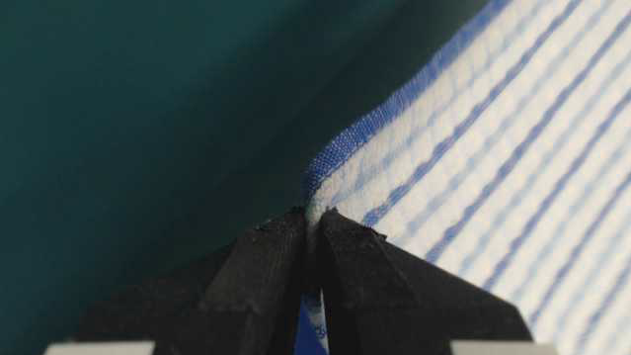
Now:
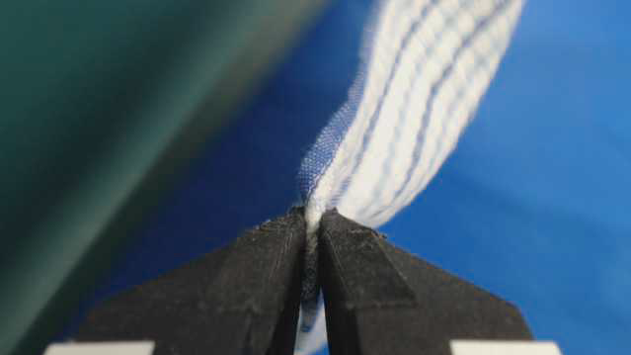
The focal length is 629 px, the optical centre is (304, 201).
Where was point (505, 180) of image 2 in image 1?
out of view
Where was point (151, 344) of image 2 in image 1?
on the gripper
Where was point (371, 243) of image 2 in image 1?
on the gripper
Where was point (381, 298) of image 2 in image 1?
on the gripper
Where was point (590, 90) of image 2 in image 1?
out of view
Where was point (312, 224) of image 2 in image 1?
moved
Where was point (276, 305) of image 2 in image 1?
on the gripper
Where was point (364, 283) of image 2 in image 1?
on the gripper
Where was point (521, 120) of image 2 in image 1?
out of view
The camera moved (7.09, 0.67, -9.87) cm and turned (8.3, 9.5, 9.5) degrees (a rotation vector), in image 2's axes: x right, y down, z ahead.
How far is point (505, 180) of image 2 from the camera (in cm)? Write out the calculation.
Same point in image 1: out of view, so can't triangulate
Depth by eye ≈ 42.1 cm
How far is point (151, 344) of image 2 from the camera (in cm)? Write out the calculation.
Same point in image 1: it moves with the camera, so can't triangulate
Depth by eye ≈ 8.7 cm
